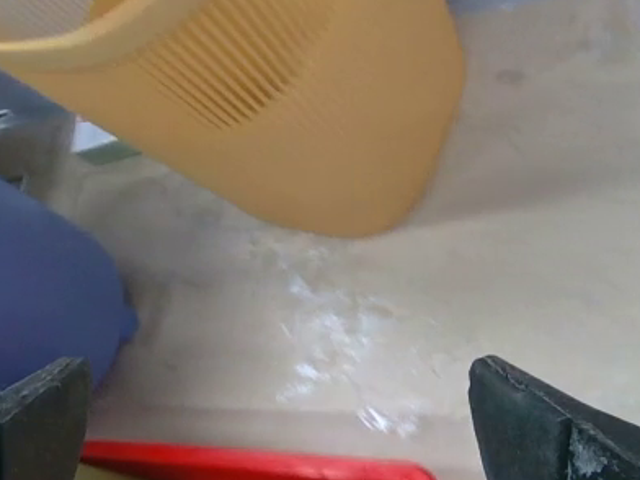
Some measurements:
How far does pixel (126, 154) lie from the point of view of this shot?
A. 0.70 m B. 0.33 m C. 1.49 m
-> A
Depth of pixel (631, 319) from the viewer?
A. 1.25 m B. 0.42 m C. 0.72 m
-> B
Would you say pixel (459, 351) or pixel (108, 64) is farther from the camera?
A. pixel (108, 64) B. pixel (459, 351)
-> B
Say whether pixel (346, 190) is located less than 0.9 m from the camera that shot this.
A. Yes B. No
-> A
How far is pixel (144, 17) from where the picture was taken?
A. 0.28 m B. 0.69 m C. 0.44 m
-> A
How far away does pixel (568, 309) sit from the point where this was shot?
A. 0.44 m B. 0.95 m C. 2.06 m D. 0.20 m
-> A
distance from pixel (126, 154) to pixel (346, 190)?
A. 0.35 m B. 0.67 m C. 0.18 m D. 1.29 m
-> A
